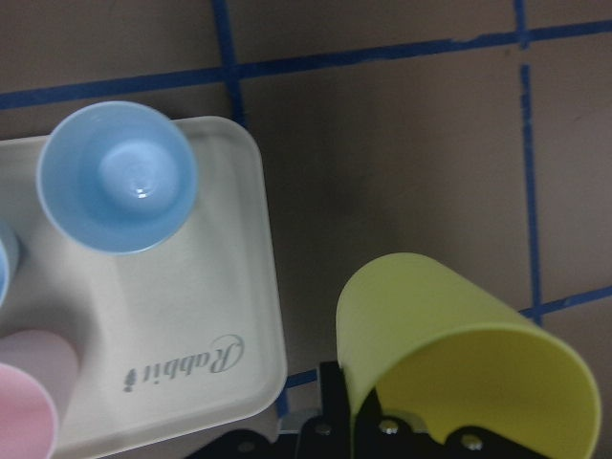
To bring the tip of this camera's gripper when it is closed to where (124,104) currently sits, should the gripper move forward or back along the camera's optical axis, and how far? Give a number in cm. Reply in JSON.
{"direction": "forward", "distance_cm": 5.9}

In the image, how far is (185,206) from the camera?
0.810 feet

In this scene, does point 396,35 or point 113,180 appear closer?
point 113,180

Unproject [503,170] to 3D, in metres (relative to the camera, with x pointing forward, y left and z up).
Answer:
(0.379, -0.166, 0.052)

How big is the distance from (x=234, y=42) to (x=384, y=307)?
23.8 centimetres

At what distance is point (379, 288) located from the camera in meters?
0.17

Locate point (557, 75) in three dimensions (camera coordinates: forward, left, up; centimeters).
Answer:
(38.0, -21.4, 13.4)

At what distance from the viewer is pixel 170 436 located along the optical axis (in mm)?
329

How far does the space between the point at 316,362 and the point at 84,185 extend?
21.5 cm

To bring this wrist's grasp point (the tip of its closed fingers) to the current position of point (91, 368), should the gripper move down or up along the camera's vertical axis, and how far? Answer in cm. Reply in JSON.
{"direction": "down", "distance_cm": 3.9}

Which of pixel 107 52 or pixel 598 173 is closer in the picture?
pixel 107 52

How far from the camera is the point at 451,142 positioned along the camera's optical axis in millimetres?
363

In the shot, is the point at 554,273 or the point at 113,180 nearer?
the point at 113,180

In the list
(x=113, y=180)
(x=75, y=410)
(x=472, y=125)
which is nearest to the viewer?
(x=113, y=180)

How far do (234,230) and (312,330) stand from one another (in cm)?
10.2

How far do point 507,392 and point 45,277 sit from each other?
28.5 centimetres

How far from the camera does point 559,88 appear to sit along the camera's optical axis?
0.38m

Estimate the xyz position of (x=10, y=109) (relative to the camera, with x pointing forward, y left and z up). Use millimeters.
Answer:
(281, 190, 78)

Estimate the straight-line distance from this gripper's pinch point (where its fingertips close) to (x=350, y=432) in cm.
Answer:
4.4

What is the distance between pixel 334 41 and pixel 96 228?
211 mm

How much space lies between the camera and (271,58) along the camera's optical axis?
31.9 cm

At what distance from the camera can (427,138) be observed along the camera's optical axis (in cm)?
35.7

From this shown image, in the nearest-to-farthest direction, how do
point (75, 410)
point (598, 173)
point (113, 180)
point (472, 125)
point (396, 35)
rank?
point (113, 180) → point (75, 410) → point (396, 35) → point (472, 125) → point (598, 173)

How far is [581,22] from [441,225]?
0.701 ft

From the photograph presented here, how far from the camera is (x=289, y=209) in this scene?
336 millimetres

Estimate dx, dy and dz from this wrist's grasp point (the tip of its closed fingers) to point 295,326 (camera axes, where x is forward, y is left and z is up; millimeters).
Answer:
(189, 23, -18)

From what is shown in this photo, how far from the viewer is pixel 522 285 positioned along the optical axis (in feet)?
1.31
